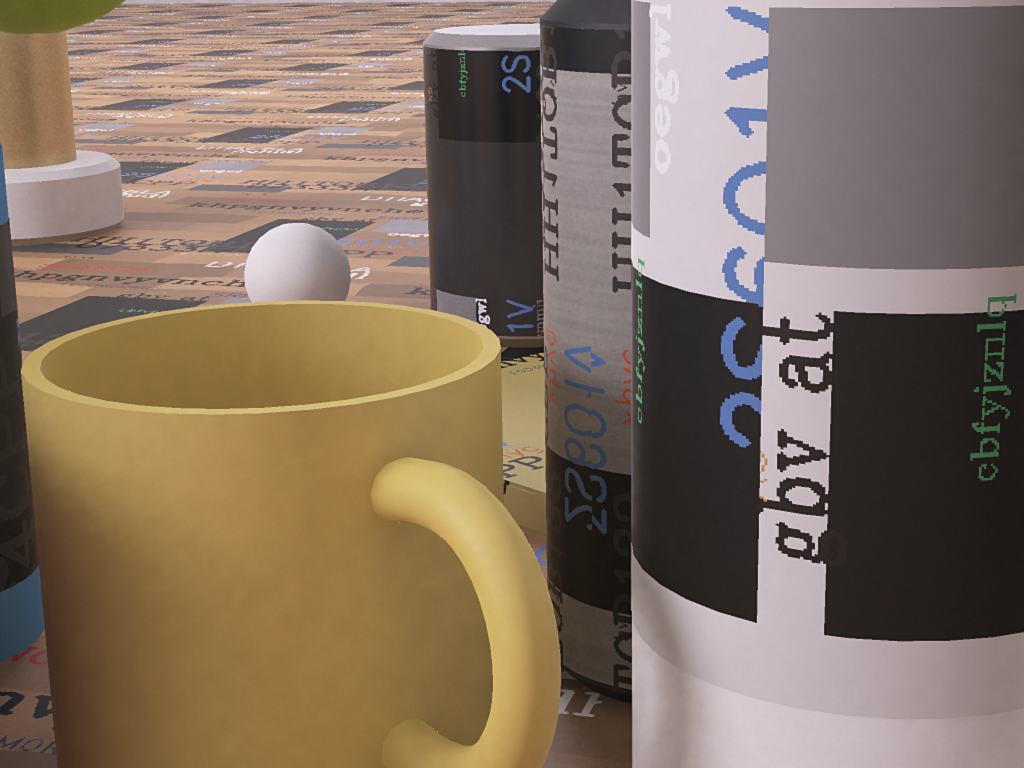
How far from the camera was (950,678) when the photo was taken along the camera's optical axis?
24.1cm

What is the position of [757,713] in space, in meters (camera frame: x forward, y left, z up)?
(0.250, -0.035, -0.047)

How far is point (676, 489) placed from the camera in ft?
0.83

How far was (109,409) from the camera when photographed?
0.26 m

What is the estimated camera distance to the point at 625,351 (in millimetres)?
319

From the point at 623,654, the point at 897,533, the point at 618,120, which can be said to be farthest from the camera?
the point at 623,654

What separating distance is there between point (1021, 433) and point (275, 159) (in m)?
0.95

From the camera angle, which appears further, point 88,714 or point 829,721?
point 88,714

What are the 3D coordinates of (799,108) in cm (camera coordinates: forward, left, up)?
(22.5, -3.7, 3.5)

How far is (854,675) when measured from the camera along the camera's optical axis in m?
0.24

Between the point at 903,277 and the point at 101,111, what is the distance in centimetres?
131.6

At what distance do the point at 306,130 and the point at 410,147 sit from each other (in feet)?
0.46

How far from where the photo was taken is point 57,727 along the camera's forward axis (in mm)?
297

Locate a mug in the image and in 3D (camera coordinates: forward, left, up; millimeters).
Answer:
(285, 543), at (265, 34, -24)

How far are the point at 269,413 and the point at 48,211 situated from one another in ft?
2.04

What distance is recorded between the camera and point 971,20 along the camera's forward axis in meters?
0.22

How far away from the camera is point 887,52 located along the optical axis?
0.22 meters

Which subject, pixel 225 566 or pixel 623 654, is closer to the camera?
pixel 225 566
